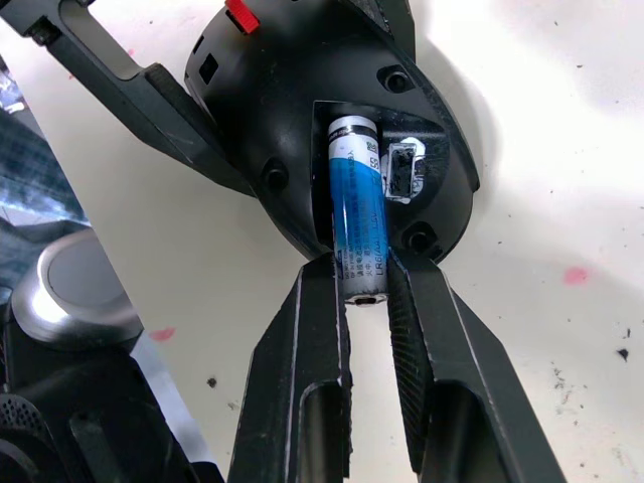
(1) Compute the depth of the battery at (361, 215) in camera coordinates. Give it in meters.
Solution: 0.096 meters.
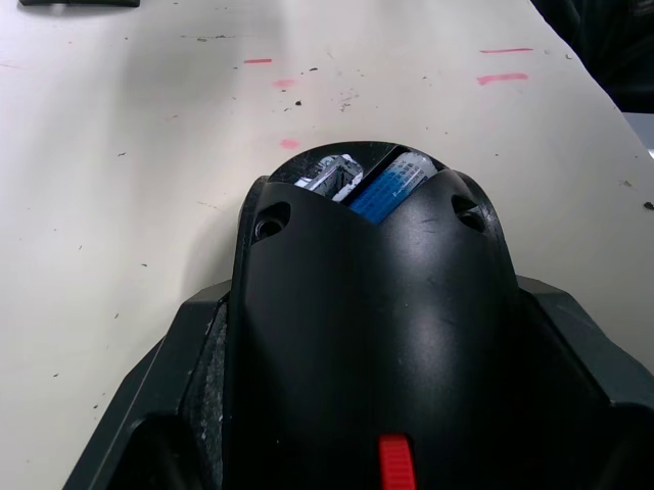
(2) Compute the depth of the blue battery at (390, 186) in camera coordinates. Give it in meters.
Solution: 0.091 meters.
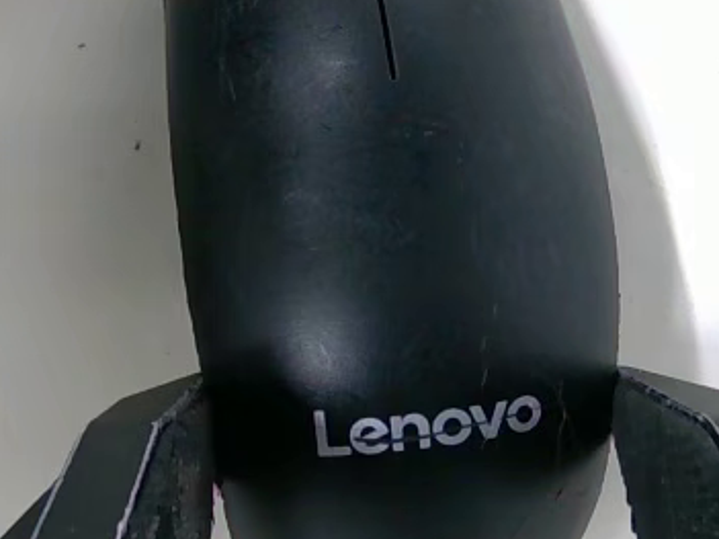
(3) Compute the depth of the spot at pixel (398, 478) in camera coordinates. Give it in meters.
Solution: 0.085 meters.
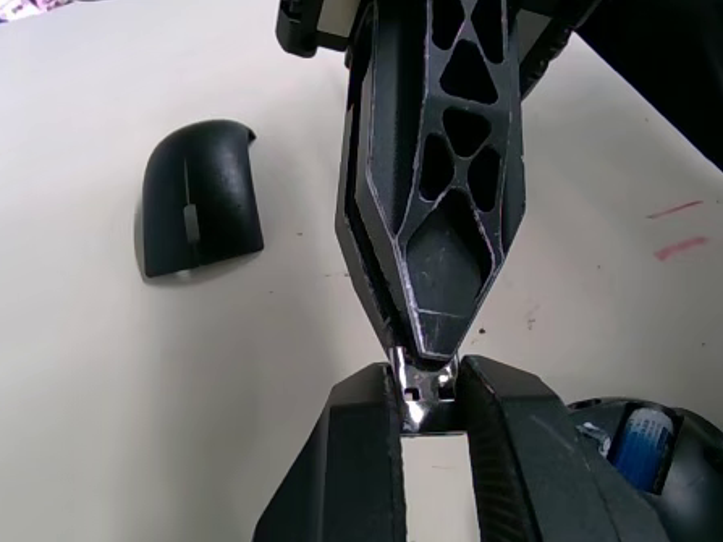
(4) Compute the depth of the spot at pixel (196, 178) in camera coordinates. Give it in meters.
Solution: 0.317 meters.
